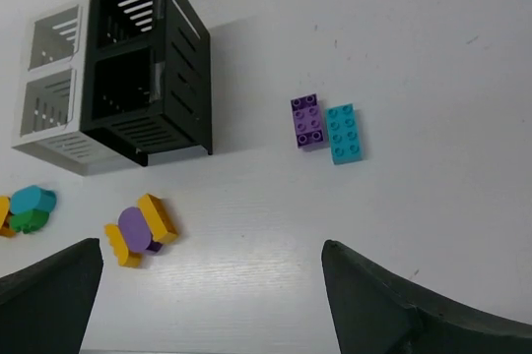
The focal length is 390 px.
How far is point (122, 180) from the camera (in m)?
0.555
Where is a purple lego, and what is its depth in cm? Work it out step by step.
Location: (305, 108)
Edge pixels: (293, 123), (322, 118)
Apparent size = sqrt((322 - 293)^2 + (123 - 118)^2) = 29 px
Real size ≈ 3.4 cm
Depth = focal length * real size / apparent size = 390 * 3.4 / 29 = 45.7 cm
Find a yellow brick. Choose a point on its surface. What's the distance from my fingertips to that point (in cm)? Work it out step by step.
Where the fingertips would meet: pixel (210, 249), depth ≈ 14.9 cm
Yellow brick: pixel (159, 221), depth ≈ 48.1 cm
Forward = object depth - fingertip depth = 48.1 - 14.9 = 33.2 cm
Right of the fingertips ≈ -7.6 cm
Down from the fingertips ≈ 0.8 cm
Straight-line distance = sqrt(forward^2 + right^2 + down^2) = sqrt(33.2^2 + (-7.6)^2 + 0.8^2) = 34.1 cm
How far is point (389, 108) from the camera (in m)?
0.441
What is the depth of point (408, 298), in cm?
8.9
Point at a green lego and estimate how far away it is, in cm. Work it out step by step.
Location: (27, 222)
Edge pixels: (11, 227), (48, 215)
Apparent size = sqrt((48 - 11)^2 + (227 - 215)^2) = 39 px
Real size ≈ 5.6 cm
Depth = focal length * real size / apparent size = 390 * 5.6 / 39 = 56.0 cm
